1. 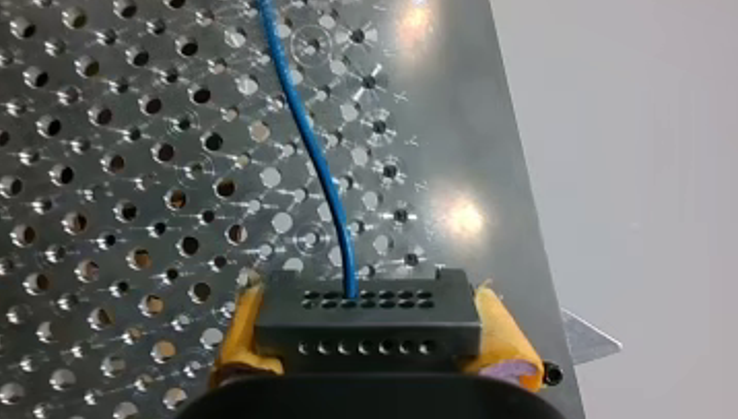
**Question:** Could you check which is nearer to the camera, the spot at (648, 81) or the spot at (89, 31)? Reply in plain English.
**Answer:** For the spot at (648, 81) versus the spot at (89, 31), closer to the camera is the spot at (89, 31).

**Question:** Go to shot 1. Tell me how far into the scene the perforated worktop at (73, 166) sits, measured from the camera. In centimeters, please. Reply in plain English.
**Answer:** By my estimate, the perforated worktop at (73, 166) is 24.8 cm from the camera.

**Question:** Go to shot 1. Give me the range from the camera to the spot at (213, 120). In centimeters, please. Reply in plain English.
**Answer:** The depth at the spot at (213, 120) is 25.7 cm.

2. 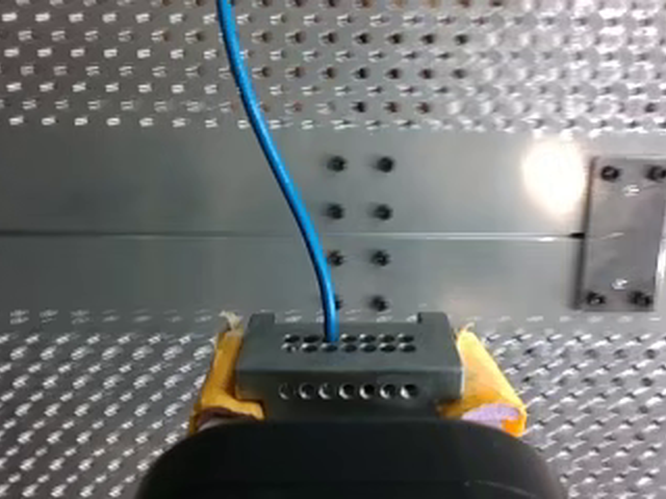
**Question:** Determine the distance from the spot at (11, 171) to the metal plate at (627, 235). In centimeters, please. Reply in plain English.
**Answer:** Straight-line distance, the spot at (11, 171) to the metal plate at (627, 235): 39.0 cm.

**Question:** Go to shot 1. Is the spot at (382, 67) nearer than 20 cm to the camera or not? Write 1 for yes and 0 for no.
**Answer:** 0

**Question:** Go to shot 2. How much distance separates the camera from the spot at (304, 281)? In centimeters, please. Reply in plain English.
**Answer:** The spot at (304, 281) has a depth from the camera of 40.8 cm.

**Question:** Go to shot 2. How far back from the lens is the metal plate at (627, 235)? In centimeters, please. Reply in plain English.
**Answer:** The metal plate at (627, 235) lies at roughly 39.9 cm from the camera.

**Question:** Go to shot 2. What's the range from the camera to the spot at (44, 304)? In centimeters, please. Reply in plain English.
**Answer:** The distance from the camera to the spot at (44, 304) comes out to 41.1 cm.

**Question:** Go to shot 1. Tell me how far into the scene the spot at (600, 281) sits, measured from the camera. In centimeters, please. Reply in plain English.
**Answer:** The distance from the camera to the spot at (600, 281) comes out to 30.3 cm.

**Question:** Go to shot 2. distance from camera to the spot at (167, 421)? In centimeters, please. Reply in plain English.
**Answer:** The spot at (167, 421) appears at a camera distance of 42.5 cm.

